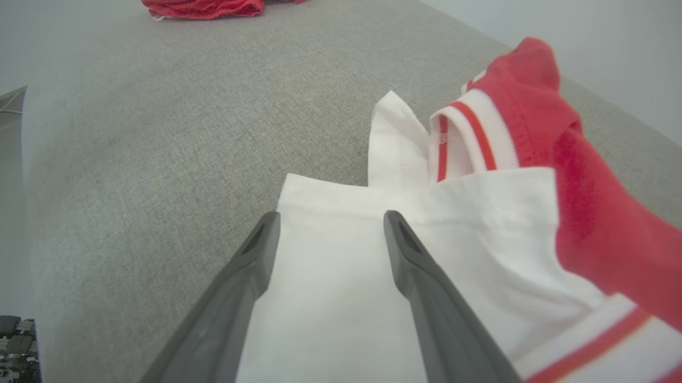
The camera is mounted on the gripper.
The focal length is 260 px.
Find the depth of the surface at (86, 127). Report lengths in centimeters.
17.8 centimeters.
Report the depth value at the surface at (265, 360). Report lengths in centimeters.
10.8 centimeters.
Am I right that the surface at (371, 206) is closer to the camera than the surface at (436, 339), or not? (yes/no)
No.
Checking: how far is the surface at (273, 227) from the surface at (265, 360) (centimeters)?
5.8 centimeters.
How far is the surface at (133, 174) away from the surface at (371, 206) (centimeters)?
14.7 centimeters.
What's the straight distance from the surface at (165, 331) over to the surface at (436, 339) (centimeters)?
11.9 centimeters.
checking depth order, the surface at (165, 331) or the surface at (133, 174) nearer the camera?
The surface at (165, 331).
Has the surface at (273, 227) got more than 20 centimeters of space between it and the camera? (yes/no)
No.
